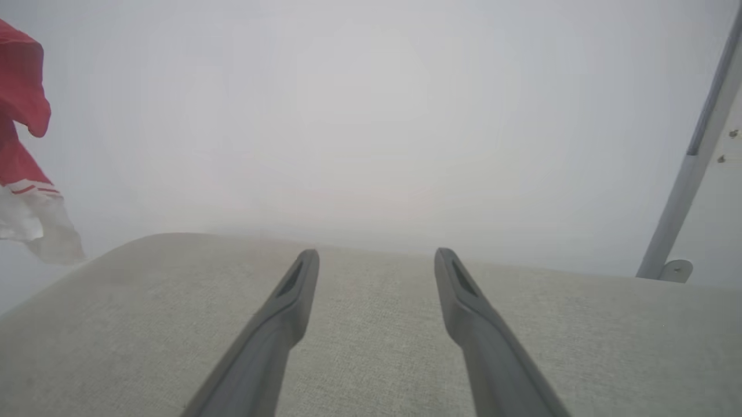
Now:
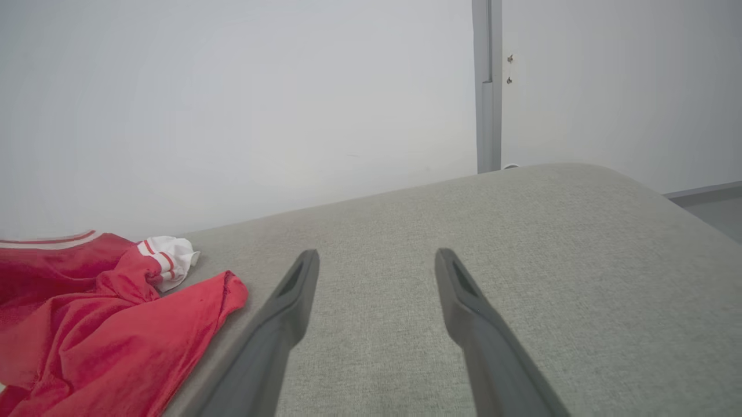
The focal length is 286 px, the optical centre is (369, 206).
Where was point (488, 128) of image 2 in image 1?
[670, 212]
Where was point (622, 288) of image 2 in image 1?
out of view
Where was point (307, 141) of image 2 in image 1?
[435, 175]
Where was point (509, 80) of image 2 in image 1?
[721, 158]
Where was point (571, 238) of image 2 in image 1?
out of view
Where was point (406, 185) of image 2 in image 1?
[536, 251]
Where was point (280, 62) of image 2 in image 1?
[433, 85]
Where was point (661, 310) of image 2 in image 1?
out of view
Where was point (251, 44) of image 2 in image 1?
[407, 60]
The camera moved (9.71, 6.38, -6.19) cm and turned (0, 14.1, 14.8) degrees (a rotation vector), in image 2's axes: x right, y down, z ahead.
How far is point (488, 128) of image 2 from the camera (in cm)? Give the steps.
Same point in image 1: (670, 212)
Lens distortion: too large to triangulate
Depth ≈ 59.4 cm
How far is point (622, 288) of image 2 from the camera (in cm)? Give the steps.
Same point in image 1: out of view, so can't triangulate
Depth ≈ 21.5 cm
